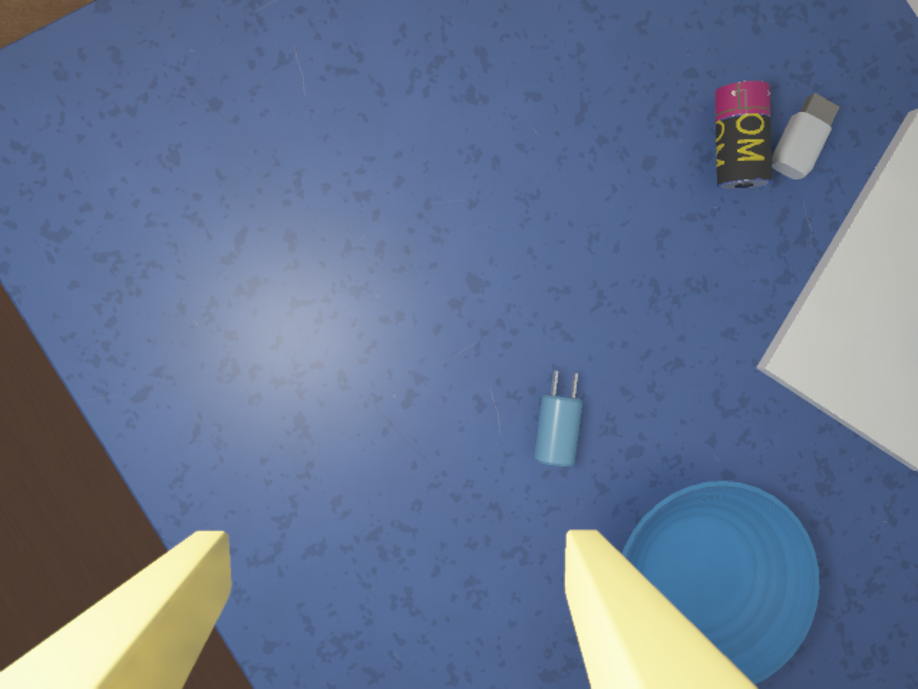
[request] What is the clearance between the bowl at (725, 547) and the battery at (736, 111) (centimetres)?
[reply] about 18.6 cm
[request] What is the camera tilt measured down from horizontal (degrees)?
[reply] about 83°
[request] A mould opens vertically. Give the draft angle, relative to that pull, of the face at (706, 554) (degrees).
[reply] about 90°
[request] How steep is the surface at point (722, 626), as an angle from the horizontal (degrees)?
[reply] about 30°
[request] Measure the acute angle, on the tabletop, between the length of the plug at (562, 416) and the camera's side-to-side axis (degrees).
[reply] about 83°
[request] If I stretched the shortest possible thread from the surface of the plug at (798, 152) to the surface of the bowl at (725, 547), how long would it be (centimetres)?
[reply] about 20.2 cm
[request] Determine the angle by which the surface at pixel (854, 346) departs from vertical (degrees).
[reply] about 90°
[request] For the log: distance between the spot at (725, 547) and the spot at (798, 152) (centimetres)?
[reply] about 26.1 cm
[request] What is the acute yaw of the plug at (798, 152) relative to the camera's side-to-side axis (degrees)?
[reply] about 63°
